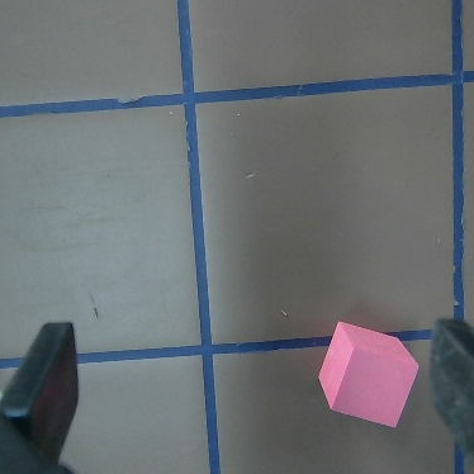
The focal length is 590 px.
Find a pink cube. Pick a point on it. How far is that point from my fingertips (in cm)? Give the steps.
Where the fingertips would meet: at (253, 332), depth ≈ 15.9 cm
Pink cube: at (368, 373), depth ≈ 49.5 cm
Ahead = object depth − fingertip depth = 49.5 − 15.9 = 33.6 cm
Right of the fingertips ≈ 12.0 cm
Down from the fingertips ≈ 11.6 cm
Straight-line distance = √(ahead² + right² + down²) = √(33.6² + 12.0² + 11.6²) = 37.5 cm
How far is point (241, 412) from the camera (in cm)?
57.4
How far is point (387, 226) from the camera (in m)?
0.545
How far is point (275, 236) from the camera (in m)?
0.547
